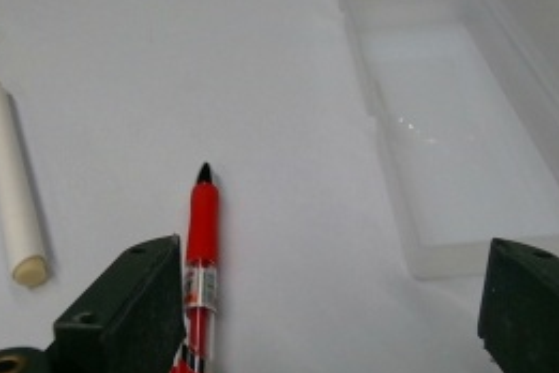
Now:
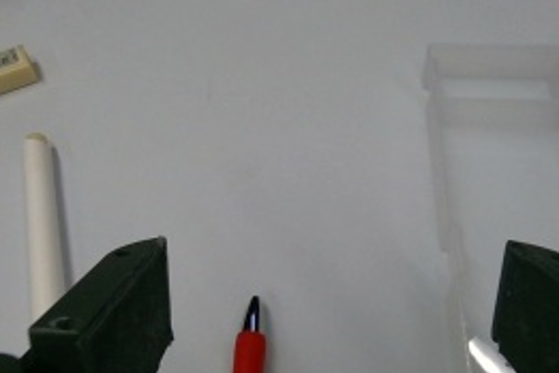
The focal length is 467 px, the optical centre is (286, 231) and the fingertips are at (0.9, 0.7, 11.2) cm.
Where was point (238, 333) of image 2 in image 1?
[193, 188]
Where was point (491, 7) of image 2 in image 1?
out of view
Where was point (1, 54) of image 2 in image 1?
out of view
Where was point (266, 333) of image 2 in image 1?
[219, 188]
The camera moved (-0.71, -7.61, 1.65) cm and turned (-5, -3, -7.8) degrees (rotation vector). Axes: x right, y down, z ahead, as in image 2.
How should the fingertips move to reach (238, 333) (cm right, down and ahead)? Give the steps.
In image 1: (193, 188)
Lens distortion: small
With the camera's turn undone = (193, 188) rotated by (5, 3, 7.8) degrees = (227, 136)
Parallax in y = 136 - 333 = -197 px
Pixels from centre = 136 - 231 = -95 px
Depth = (focal length * move down - pixels from centre * move ahead) / parallax = (467 * (-7.61) - (-95) * 1.65) / (-197) = (-3553.87 - (-156.75)) / (-197) = -3397.12 / (-197) = 17.2 cm
Right of the camera = (x - centre x) * depth / focal length = (238 - 286) * 17.2 / 467 = -1.8 cm
Down from the camera = (y - centre y) * depth / focal length = (333 - 231) * 17.2 / 467 = 3.8 cm
From the fingertips = (right, down, depth) - fingertips = (-1.8, 3.8, 17.2) - (0.9, 0.7, 11.2) = (-2.7, 3.1, 6.0) cm
If I closed now, would that point be between the fingertips? no
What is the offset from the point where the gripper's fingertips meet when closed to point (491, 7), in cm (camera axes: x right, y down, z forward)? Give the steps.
In image 1: out of view, so can't triangulate
Estimated depth ~ 29.3 cm
Right of the camera ~ 13.0 cm
Down from the camera ~ -14.2 cm
From the fingertips = (right, down, depth) - fingertips = (13.0, -14.2, 29.3) - (0.9, 0.7, 11.2) = (12.1, -14.9, 18.1) cm
If I closed now, would that point be between the fingertips? no
